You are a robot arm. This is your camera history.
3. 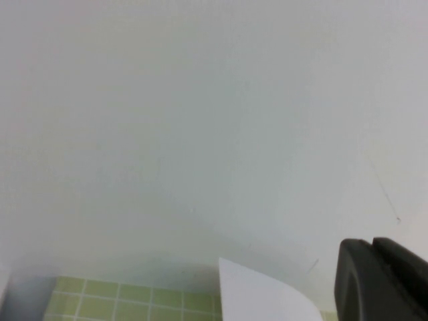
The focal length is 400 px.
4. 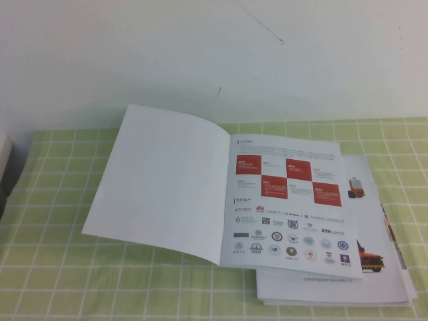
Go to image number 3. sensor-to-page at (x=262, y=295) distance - 22.2 in
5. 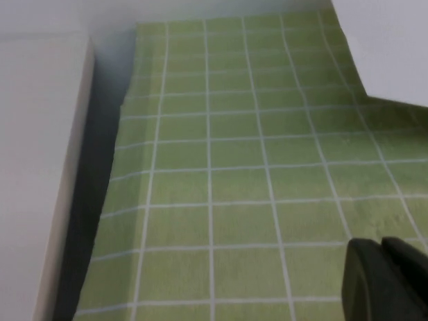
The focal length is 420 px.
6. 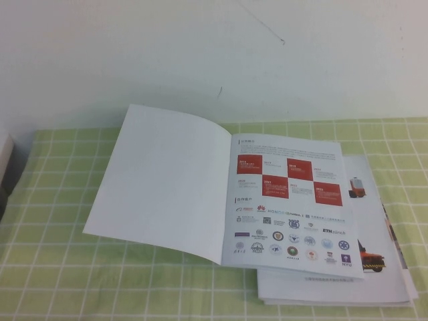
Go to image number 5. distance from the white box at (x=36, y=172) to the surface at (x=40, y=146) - 1.4 in
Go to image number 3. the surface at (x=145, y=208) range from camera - 21.7 in
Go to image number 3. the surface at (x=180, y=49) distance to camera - 17.8 in
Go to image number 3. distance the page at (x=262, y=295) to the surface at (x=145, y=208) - 8.0 in
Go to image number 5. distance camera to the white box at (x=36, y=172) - 14.1 in
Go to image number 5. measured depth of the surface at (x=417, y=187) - 12.4 in
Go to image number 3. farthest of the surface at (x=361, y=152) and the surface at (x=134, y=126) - the surface at (x=361, y=152)
